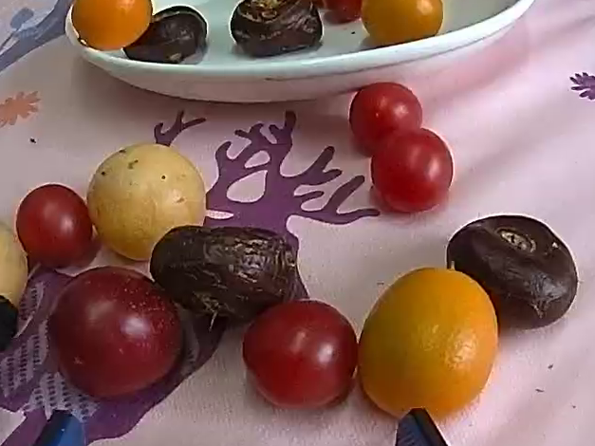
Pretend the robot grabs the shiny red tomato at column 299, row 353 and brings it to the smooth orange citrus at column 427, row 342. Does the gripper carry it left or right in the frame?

right

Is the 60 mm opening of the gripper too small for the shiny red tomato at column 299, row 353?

no

